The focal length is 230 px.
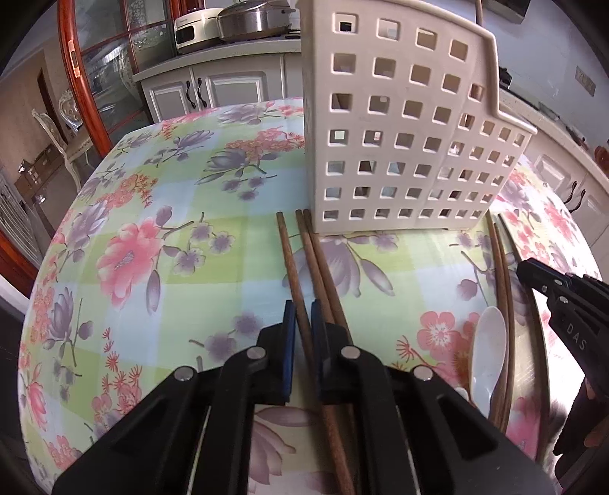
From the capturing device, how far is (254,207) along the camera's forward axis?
0.183m

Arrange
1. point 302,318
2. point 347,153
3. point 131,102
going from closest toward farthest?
point 347,153, point 302,318, point 131,102

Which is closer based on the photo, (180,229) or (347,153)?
(347,153)

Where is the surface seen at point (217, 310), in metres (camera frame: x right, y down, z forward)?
(-0.053, 0.037, 0.134)

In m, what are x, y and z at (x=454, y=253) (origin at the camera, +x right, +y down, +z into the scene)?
(0.117, 0.003, 0.155)

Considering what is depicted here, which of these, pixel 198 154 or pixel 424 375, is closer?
pixel 424 375

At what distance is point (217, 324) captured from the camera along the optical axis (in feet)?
0.422

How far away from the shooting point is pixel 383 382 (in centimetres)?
6.3

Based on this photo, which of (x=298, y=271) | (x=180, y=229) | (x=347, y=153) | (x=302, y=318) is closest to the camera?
(x=347, y=153)

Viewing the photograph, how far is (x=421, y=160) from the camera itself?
4.28 inches

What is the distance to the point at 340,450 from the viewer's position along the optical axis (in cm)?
8.4

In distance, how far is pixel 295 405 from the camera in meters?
0.103

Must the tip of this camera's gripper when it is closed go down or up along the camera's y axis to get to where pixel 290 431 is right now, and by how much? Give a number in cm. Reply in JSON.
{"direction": "down", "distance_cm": 5.8}

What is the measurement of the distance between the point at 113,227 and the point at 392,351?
260mm

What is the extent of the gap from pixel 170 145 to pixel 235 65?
549mm

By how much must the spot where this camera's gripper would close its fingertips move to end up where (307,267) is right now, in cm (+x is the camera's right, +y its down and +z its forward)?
(0.3, -2.4, 2.0)

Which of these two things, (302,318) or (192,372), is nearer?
(192,372)

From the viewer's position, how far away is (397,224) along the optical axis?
0.507 feet

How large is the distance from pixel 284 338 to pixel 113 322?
0.136 m

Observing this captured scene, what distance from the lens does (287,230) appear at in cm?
16.8

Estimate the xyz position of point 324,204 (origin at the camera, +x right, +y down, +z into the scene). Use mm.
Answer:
(12, -27, 136)

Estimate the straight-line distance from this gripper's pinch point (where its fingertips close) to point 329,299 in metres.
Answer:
0.017

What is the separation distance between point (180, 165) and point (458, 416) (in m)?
0.299

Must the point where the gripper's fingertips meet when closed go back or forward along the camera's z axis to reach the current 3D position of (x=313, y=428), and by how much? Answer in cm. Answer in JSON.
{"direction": "back", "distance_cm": 3.5}

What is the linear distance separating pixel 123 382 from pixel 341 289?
0.159 m

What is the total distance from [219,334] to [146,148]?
30.7cm

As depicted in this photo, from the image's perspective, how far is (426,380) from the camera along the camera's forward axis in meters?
0.062
